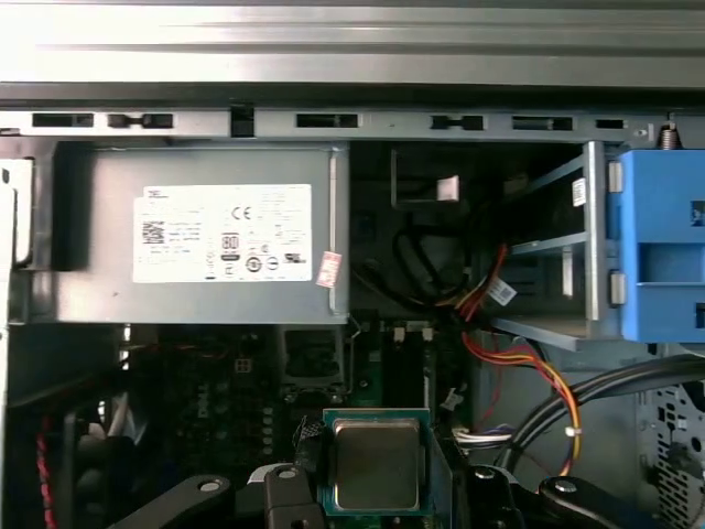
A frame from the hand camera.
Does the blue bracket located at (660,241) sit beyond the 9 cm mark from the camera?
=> yep
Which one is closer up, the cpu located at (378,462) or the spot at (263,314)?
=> the cpu located at (378,462)
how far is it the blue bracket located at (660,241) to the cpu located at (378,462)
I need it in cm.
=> 14.8 cm
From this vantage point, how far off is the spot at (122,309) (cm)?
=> 19.1 cm
